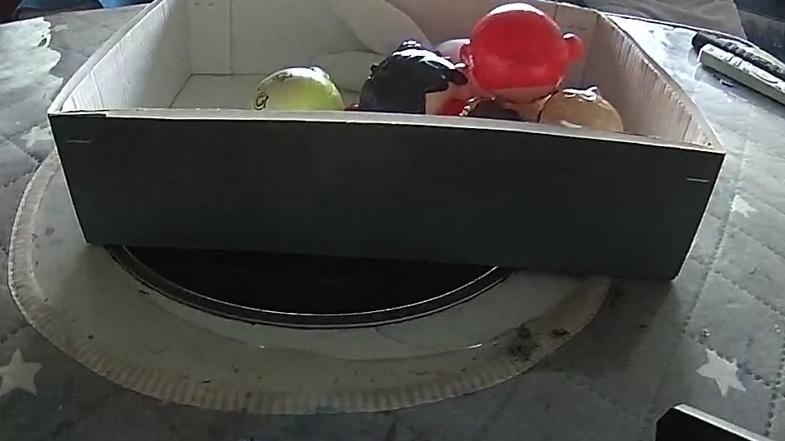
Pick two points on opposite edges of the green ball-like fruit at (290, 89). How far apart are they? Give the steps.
Physical size ≈ 3.8 cm
Opposite edges: (256, 89), (338, 89)
Apparent size = 338 - 256 = 82 px
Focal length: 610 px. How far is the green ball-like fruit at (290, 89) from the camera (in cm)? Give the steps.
Depth = focal length × physical size / apparent size = 610 × 3.8 / 82 = 28.3 cm
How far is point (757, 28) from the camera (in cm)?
163.8
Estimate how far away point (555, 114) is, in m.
0.251
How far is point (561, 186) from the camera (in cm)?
21.7
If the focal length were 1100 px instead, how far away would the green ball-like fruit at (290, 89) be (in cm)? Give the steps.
Depth = focal length × physical size / apparent size = 1100 × 3.8 / 82 = 51.0 cm
